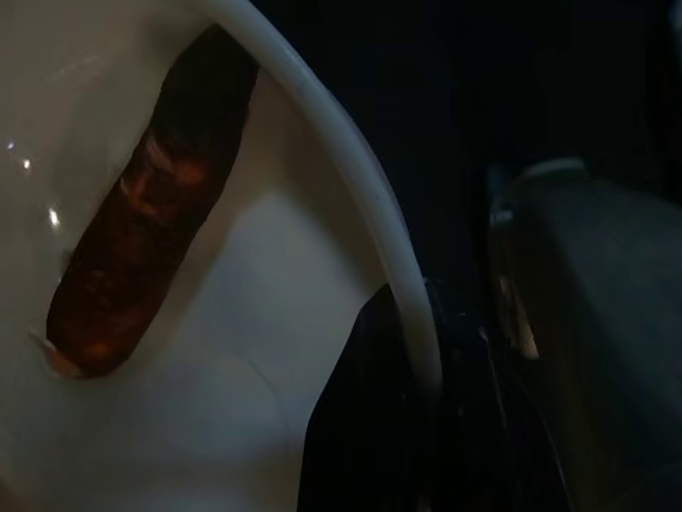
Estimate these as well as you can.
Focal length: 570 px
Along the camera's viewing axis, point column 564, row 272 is 16.4 centimeters out.
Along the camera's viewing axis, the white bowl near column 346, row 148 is 7.5 centimeters out.
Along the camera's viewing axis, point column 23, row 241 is 15.5 centimeters out.
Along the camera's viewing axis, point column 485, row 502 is 6.6 centimeters out.
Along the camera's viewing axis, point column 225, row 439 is 15.2 centimeters out.
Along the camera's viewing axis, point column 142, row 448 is 15.5 centimeters out.
